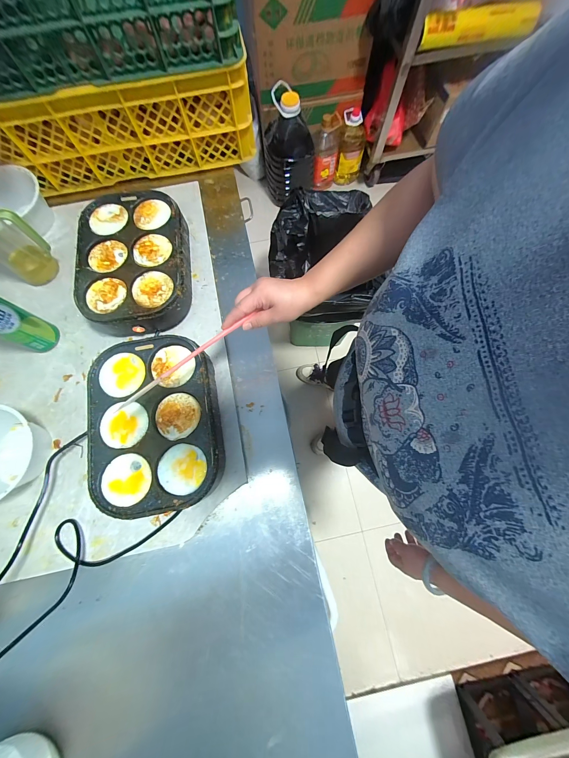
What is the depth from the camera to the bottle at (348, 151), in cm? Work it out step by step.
Edge pixels: (357, 107), (346, 185)
True span across the view ≈ 43.3 cm
Apparent span = √((357 - 346)² + (185 - 107)²) = 79 px
Focal length ≈ 270 px
Distance from the camera = focal length × true span / apparent span = 270 × 43.3 / 79 = 148.0 cm
